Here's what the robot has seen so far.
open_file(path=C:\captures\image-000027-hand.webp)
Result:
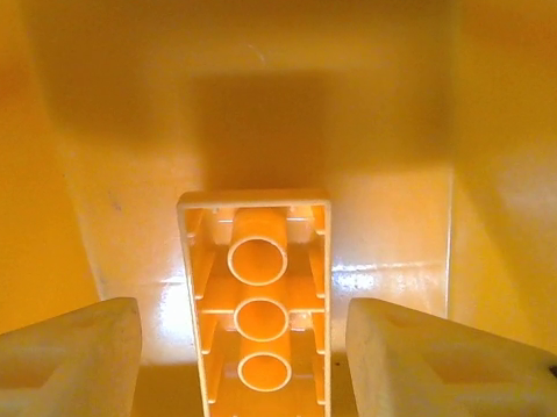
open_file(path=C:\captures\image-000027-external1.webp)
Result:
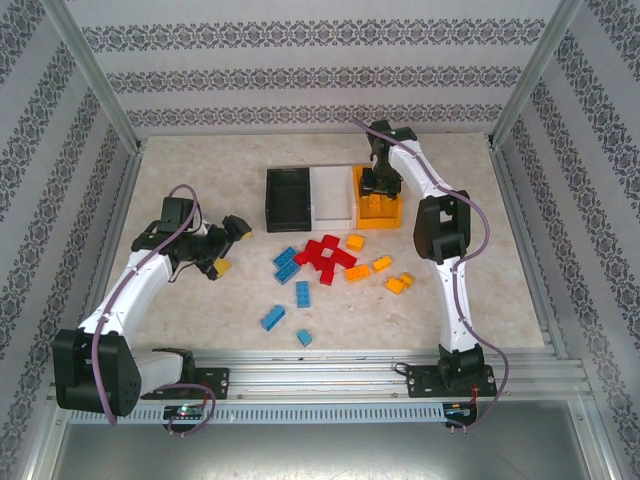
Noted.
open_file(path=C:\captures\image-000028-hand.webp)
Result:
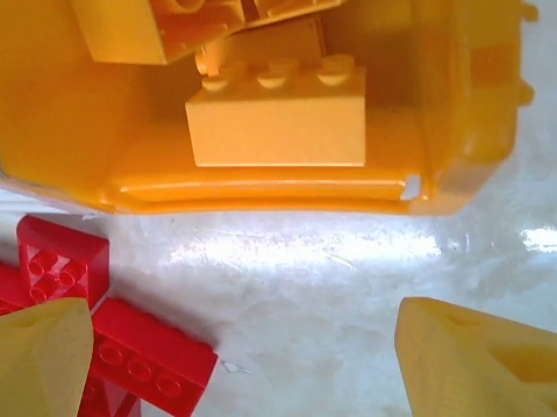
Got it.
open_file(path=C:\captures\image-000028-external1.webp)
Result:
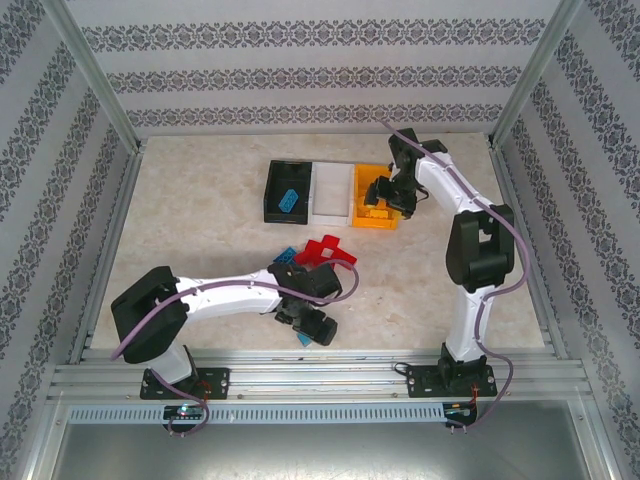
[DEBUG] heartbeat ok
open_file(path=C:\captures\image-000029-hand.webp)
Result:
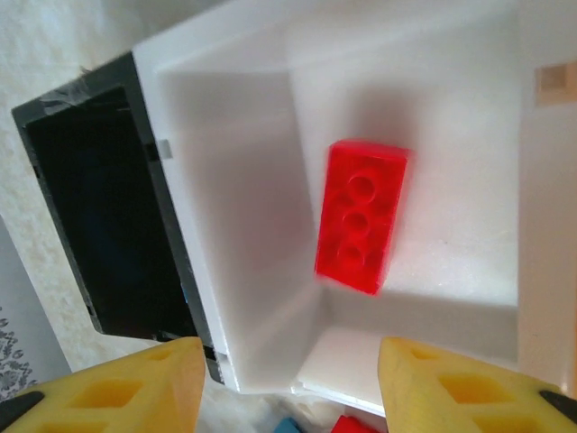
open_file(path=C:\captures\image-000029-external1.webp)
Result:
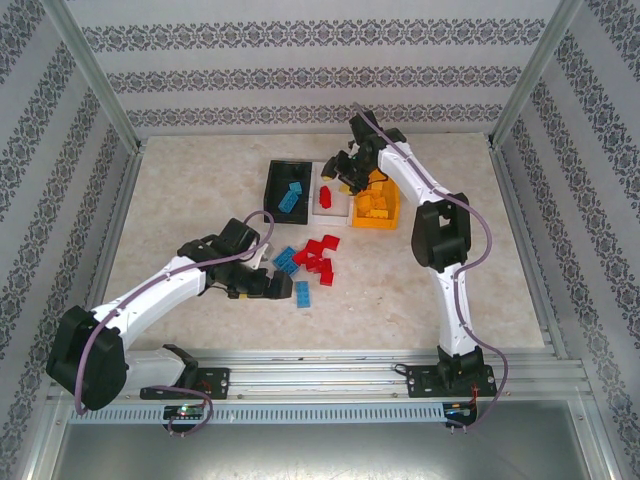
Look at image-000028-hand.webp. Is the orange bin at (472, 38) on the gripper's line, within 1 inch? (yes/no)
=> no
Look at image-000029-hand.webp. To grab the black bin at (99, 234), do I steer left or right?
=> left
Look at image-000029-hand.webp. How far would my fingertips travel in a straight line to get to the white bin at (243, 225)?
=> around 2.8 inches
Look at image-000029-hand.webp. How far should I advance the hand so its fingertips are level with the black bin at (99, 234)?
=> around 5.0 inches
